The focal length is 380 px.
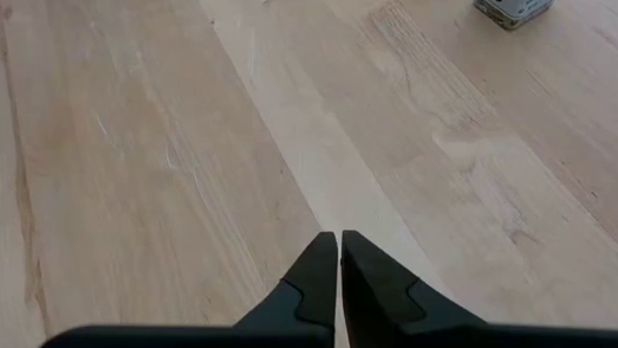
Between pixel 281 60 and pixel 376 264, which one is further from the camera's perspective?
pixel 281 60

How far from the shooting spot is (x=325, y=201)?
9.80 inches

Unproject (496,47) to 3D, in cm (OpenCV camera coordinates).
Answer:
(13.6, -9.1, 27.9)

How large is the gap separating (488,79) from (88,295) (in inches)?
12.13

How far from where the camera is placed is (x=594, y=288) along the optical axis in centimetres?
20.5

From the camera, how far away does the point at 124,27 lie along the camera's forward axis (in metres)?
0.350

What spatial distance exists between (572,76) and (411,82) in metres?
0.105

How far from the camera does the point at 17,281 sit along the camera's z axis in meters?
0.257

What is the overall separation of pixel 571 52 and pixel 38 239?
1.311ft

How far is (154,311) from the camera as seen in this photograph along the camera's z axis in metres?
0.235

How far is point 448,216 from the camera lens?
0.233 m

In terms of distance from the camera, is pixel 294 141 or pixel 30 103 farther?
pixel 30 103

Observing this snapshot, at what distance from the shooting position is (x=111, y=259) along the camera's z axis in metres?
0.254

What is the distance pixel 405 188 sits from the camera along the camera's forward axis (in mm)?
244

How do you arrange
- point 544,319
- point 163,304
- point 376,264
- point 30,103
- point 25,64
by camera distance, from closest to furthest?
point 376,264
point 544,319
point 163,304
point 30,103
point 25,64

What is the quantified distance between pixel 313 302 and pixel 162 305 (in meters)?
0.204

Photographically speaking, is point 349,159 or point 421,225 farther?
point 349,159

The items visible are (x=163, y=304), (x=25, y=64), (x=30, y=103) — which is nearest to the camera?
(x=163, y=304)

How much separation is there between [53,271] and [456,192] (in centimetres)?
27.4

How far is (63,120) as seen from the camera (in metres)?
0.313

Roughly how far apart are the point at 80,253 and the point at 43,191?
68 millimetres

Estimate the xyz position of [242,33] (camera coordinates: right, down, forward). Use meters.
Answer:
(-0.056, -0.119, 0.324)

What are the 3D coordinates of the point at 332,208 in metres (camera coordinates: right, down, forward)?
(0.015, 0.022, 0.246)
